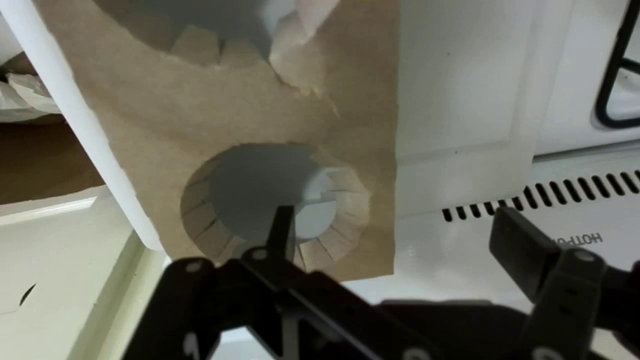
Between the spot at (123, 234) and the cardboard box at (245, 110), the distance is three hundred seventy-eight millimetres.
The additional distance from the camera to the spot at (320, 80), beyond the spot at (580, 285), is thirty-three millimetres.
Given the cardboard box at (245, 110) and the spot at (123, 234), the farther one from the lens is the spot at (123, 234).
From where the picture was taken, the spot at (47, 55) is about one hundred ninety-two millimetres away.
